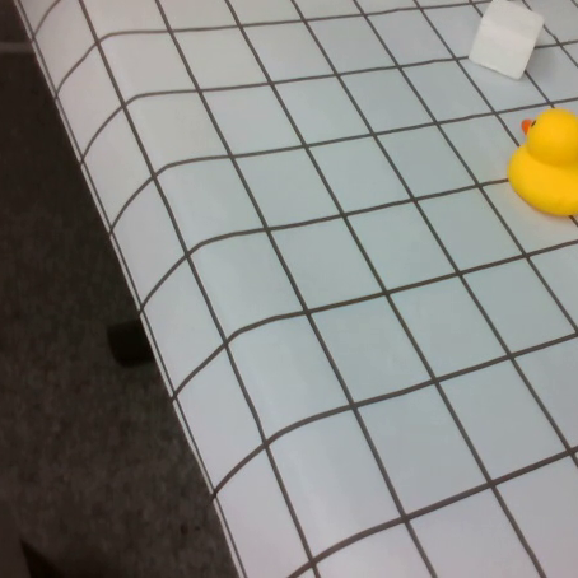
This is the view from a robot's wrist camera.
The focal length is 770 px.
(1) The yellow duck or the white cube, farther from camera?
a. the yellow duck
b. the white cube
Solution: b
